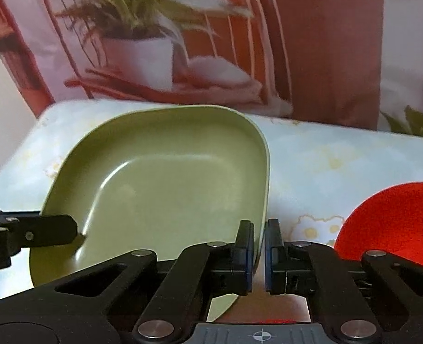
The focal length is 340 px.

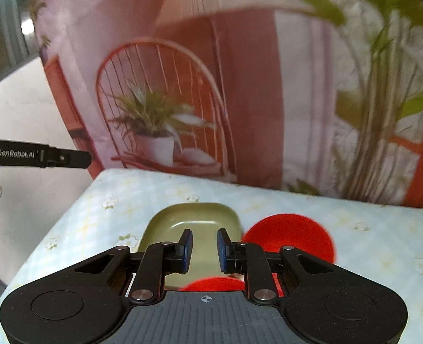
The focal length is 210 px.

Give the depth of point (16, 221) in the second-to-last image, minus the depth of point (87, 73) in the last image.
-32 cm
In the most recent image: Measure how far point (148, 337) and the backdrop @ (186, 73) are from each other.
42 cm
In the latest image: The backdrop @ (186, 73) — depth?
38 cm
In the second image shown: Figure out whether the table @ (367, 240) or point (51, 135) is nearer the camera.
the table @ (367, 240)
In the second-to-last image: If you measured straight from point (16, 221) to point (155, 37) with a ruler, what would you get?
34 cm
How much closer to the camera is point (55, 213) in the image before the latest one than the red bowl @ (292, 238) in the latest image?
7 cm
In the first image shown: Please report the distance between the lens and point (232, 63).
42 cm
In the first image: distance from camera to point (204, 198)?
19 cm
